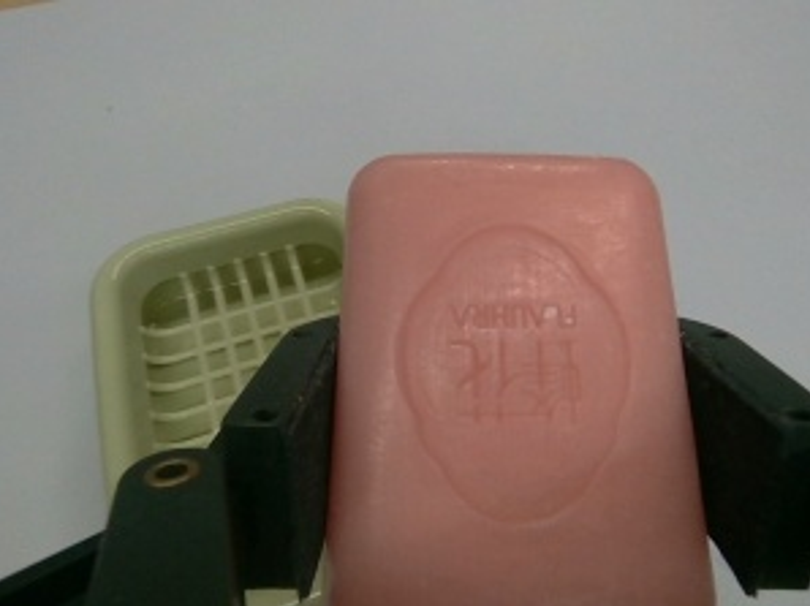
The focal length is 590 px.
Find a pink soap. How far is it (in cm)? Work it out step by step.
Location: (517, 520)
Edge pixels: (338, 403), (686, 403)
Apparent size = 686 - 338 = 348 px
Real size ≈ 4.8 cm
Distance = focal length × real size / apparent size = 590 × 4.8 / 348 = 8.1 cm
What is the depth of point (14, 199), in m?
0.226
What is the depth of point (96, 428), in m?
0.183
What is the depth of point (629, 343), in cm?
8.2
